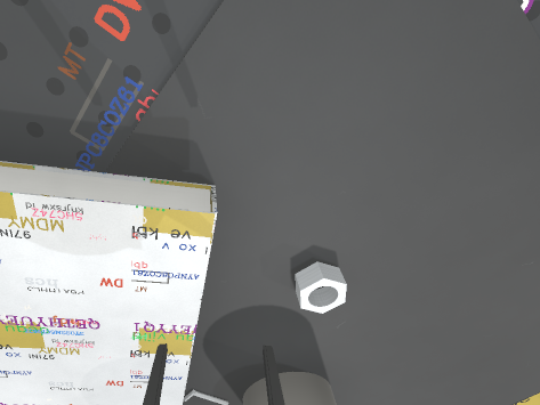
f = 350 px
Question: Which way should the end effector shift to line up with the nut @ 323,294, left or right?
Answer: right

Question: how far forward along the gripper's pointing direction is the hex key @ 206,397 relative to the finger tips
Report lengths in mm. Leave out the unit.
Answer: 73

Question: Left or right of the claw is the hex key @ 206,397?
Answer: left

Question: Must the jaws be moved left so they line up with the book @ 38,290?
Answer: Yes.

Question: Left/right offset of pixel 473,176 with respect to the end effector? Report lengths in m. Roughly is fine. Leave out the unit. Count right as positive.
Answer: +0.13

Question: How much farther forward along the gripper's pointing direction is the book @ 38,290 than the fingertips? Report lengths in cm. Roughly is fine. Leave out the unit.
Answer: 4

